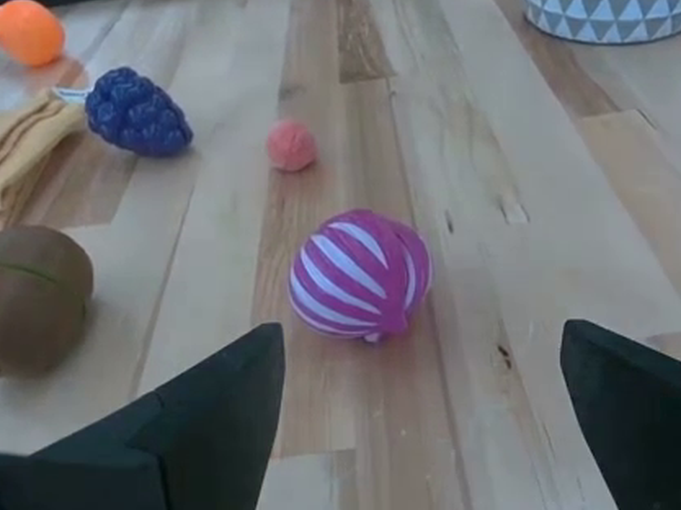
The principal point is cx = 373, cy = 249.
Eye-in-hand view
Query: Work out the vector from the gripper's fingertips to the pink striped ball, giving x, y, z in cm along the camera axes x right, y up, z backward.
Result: (-1.5, 1.1, -7.5)
